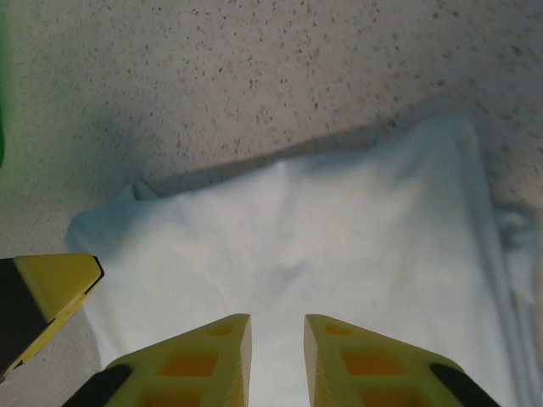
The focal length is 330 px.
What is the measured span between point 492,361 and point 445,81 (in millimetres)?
133

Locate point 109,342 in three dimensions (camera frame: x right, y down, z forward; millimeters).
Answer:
(-135, 113, 273)

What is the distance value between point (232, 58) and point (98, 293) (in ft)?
0.691

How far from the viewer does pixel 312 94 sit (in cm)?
19.0

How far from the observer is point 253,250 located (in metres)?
0.216

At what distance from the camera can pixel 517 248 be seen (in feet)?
0.475

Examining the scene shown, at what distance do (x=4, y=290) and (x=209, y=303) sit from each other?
0.379 feet

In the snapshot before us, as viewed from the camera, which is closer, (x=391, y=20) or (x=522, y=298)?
(x=522, y=298)

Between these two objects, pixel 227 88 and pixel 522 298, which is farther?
pixel 227 88

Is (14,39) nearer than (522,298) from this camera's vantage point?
No

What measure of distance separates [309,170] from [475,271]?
98mm

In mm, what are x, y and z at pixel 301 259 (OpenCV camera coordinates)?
(17, 31, 201)

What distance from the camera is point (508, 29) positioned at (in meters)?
0.142

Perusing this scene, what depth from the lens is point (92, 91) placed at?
0.299 meters

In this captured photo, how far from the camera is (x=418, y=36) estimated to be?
0.526 feet

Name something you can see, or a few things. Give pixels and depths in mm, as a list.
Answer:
- t-shirt [356, 229]: 182 mm

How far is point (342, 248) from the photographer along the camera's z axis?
187mm

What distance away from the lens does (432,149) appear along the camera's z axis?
0.160 m
